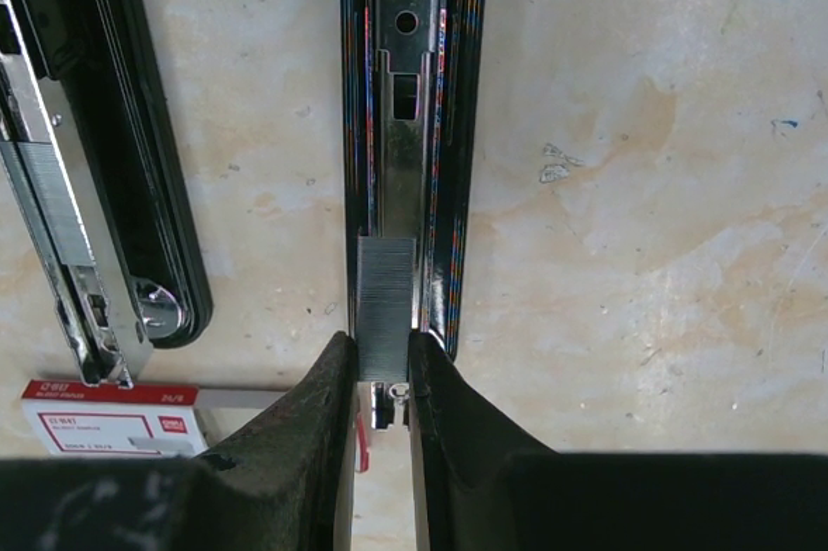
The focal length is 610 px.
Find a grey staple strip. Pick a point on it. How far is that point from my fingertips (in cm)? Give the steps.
Where the fingertips would meet: at (389, 341), depth: about 14.9 cm
Grey staple strip: at (385, 253), depth: about 12.9 cm
Forward = object depth - fingertip depth = 12.9 - 14.9 = -2.0 cm
Right of the fingertips: about 0.0 cm
Down from the fingertips: about -2.1 cm
Total distance = sqrt(forward^2 + right^2 + down^2) = sqrt((-2.0)^2 + 0.0^2 + (-2.1)^2) = 2.9 cm
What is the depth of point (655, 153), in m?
0.159
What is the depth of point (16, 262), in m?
0.204
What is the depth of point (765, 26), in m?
0.137
